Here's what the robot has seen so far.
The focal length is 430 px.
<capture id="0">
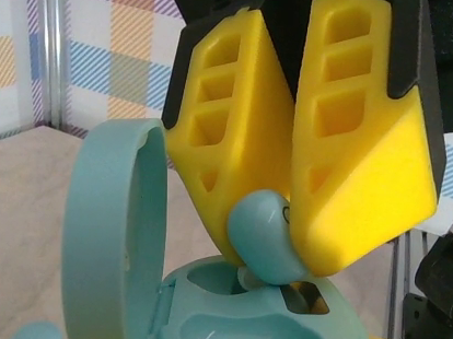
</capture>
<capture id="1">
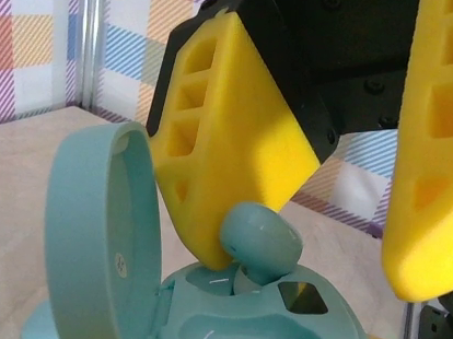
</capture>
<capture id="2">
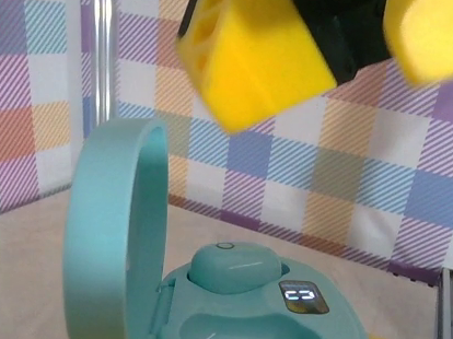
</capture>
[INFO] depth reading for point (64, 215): 30.3 inches
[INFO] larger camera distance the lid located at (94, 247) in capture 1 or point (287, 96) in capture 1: Point (287, 96) in capture 1
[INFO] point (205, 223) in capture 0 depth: 3.7 inches
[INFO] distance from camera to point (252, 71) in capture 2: 4.7 inches
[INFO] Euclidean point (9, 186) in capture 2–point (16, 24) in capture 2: 10.8 inches
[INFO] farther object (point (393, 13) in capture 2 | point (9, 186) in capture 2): Point (9, 186) in capture 2
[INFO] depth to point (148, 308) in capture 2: 3.0 inches
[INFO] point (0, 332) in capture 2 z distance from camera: 19.1 inches
